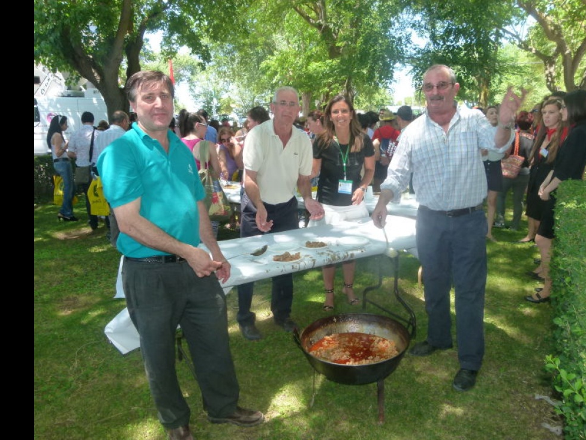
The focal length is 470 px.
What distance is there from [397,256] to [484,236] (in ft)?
2.86

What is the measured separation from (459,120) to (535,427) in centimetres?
206

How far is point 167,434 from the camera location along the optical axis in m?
3.05

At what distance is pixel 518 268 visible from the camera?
19.1 ft

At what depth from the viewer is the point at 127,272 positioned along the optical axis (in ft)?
8.54

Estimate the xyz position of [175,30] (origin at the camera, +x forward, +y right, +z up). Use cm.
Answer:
(1454, -357, 576)

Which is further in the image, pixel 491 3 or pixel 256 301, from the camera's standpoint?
pixel 491 3

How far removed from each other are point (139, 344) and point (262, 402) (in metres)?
1.00

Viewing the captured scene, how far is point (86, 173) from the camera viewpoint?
8.55 m

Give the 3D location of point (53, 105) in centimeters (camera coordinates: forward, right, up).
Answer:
(1947, -958, 459)

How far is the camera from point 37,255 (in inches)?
286

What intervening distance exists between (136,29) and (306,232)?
1393cm

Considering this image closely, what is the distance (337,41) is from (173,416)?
42.1ft

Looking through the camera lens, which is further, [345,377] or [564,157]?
[564,157]

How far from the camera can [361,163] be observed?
185 inches

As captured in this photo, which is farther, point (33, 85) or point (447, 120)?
point (447, 120)

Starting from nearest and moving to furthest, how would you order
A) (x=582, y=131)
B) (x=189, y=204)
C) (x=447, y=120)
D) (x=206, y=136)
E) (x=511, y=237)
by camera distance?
(x=189, y=204) → (x=447, y=120) → (x=582, y=131) → (x=511, y=237) → (x=206, y=136)

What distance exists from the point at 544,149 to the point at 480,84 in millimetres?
10523

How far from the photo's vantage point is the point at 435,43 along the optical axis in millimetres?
9792

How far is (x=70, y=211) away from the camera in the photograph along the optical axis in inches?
373

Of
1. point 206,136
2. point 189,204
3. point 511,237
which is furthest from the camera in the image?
point 206,136

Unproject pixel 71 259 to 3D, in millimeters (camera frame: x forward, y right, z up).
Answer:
(6978, -3175, -570)

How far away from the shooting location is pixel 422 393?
3324mm
